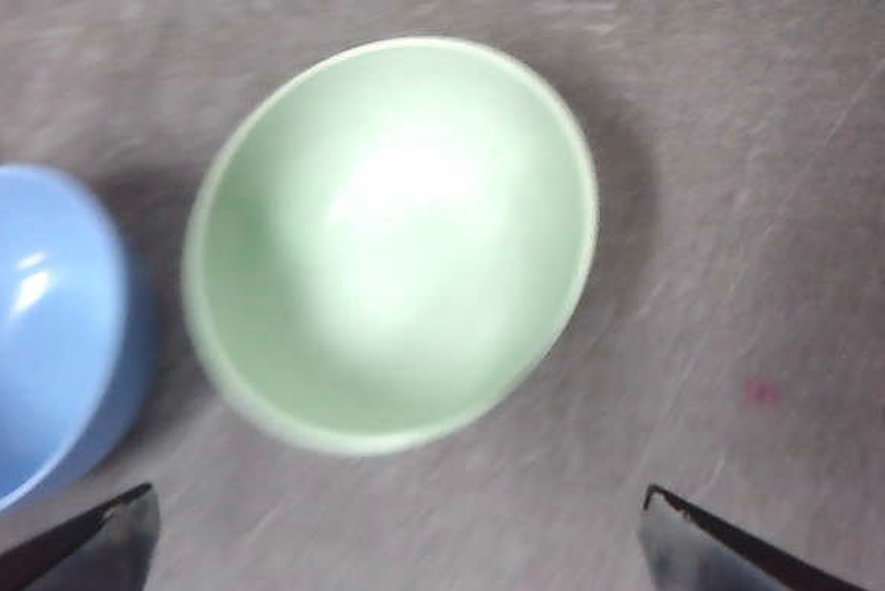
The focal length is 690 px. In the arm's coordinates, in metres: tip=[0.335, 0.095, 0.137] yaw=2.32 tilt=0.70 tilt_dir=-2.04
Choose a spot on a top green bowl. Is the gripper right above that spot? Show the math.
Top green bowl: pixel (393, 224)
Spot straight below the gripper: (495, 534)
Offset right in the image: about -0.036 m
Offset up in the image: about 0.121 m
Image right, in the arm's axes = (cos(yaw), sin(yaw)) = (cos(2.32), sin(2.32)) = (-0.681, 0.732)
Image up, in the arm's axes = (-sin(yaw), cos(yaw)) = (-0.732, -0.681)
Move = offset right * image right + offset up * image up = -0.036 * (-0.681, 0.732) + 0.121 * (-0.732, -0.681) = (-0.064, -0.109) m
Goal = tip + move = (0.335, 0.095) + (-0.064, -0.109) = (0.271, -0.014) m
Length of the move = sqrt((-0.064)^2 + (-0.109)^2) = 0.126 m
Lined up (within 0.02 m)? 0.126 >= 0.02, so no
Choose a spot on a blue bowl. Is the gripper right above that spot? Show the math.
Blue bowl: pixel (26, 335)
Spot straight below the gripper: (495, 534)
Offset right in the image: about -0.213 m
Offset up in the image: about 0.090 m
Image right, in the arm's axes = (cos(yaw), sin(yaw)) = (cos(2.32), sin(2.32)) = (-0.681, 0.732)
Image up, in the arm's axes = (-sin(yaw), cos(yaw)) = (-0.732, -0.681)
Move = offset right * image right + offset up * image up = -0.213 * (-0.681, 0.732) + 0.090 * (-0.732, -0.681) = (0.079, -0.217) m
Goal = tip + move = (0.335, 0.095) + (0.079, -0.217) = (0.414, -0.122) m
Length of the move = sqrt(0.079^2 + (-0.217)^2) = 0.231 m
Lined up (within 0.02 m)? 0.231 >= 0.02, so no
